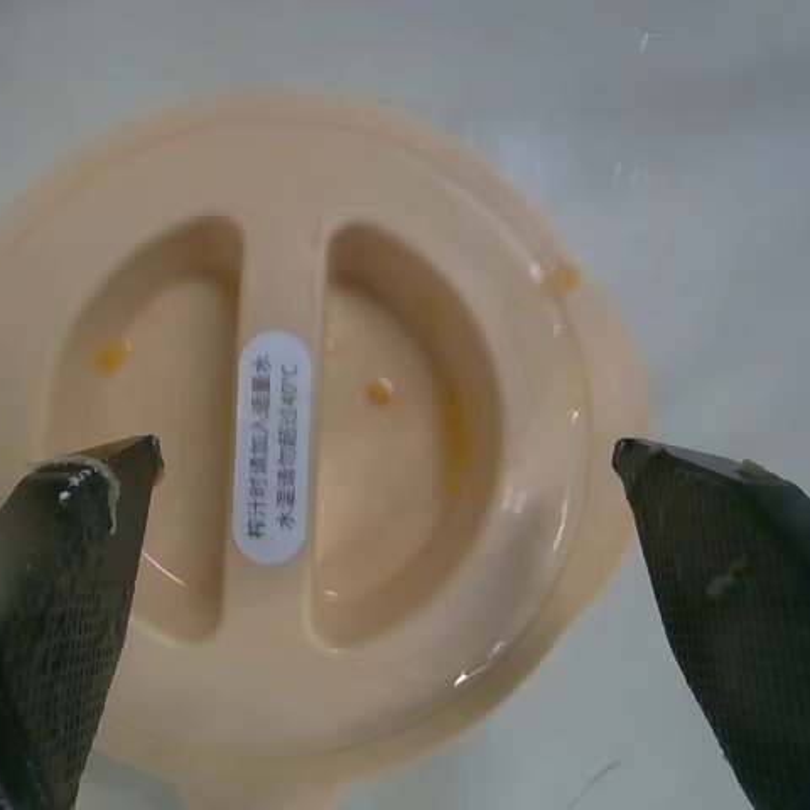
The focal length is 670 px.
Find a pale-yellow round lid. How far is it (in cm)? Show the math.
Position in the image: (272, 437)
Opposite edges: (40, 186), (507, 682)
Size in pixels = √((507 - 40)² + (682 - 186)²) = 681 px
Actual size ≈ 12.0 cm
Depth = focal length × actual size / size in pixels = 670 × 12.0 / 681 = 11.8 cm
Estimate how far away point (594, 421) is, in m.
0.119
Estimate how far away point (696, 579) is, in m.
0.079
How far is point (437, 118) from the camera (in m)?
0.144
